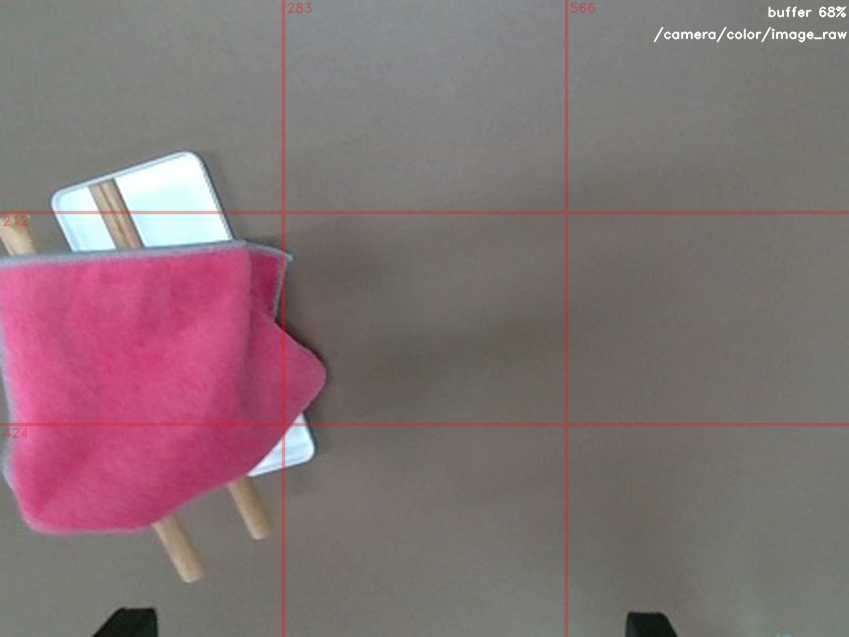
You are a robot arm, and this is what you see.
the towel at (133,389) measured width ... 14.9 cm.
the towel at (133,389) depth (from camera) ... 44.3 cm.
